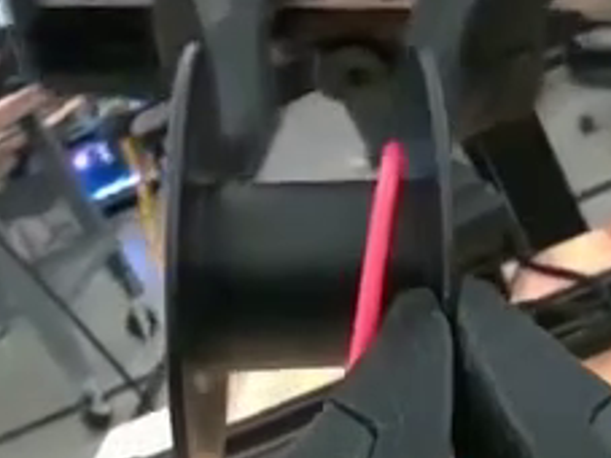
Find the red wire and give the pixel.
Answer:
(380, 230)

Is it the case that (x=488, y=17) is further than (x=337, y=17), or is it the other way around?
(x=337, y=17)

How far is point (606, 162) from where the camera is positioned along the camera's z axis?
264.4cm

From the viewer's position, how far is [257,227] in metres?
0.124

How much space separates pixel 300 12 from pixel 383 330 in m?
0.157

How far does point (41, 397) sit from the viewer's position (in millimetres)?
3238

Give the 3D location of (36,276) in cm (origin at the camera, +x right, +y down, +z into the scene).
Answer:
(-84.6, 14.5, 285.5)

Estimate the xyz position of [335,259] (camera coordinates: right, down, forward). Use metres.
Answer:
(0.004, 0.004, 0.122)

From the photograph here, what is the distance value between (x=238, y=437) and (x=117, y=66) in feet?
1.719

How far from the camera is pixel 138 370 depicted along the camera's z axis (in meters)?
3.037

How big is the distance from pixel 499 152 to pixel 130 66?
2.571ft

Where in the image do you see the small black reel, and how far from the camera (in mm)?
(286,273), 122 mm

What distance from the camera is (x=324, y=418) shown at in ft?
0.231

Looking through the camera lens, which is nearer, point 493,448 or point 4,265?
point 493,448

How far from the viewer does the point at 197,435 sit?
123 mm

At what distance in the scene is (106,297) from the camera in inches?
132.75

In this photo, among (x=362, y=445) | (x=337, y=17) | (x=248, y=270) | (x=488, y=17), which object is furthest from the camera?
(x=337, y=17)

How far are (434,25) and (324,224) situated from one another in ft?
0.241

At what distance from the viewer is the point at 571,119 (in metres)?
3.060
